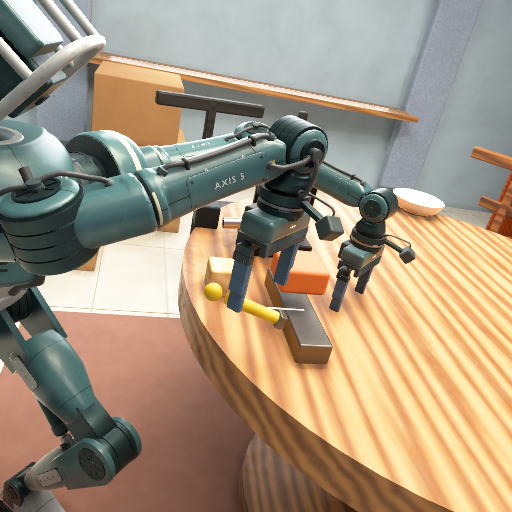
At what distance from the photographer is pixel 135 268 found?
252.7 cm

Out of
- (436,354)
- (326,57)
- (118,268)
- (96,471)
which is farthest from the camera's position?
(326,57)

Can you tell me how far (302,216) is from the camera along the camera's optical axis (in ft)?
2.081

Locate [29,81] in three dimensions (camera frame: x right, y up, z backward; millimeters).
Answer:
(-272, 210, -586)

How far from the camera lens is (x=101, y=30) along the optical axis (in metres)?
3.518

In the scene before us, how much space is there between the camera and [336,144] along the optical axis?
426.1cm

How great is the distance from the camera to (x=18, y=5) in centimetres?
61.7

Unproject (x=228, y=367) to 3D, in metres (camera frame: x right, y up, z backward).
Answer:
(-0.045, -0.182, -0.798)

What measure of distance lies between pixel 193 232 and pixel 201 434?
0.789 meters

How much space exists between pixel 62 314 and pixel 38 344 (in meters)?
1.106

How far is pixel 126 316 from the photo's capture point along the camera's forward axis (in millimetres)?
2132

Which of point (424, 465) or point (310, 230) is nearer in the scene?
point (424, 465)

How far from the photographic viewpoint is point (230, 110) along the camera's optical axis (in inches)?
83.05

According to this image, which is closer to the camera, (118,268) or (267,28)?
(118,268)

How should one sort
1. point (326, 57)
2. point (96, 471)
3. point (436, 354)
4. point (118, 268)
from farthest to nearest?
point (326, 57), point (118, 268), point (96, 471), point (436, 354)

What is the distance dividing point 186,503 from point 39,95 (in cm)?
119.3

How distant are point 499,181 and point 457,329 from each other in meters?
4.290

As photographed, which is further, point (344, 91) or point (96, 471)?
point (344, 91)

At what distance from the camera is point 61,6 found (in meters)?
3.259

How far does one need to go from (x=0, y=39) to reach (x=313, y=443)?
654 mm

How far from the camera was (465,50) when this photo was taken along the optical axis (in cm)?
408.1

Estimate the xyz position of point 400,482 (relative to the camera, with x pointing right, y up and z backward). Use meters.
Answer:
(0.189, -0.296, -0.638)

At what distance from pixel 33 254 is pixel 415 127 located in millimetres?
4128
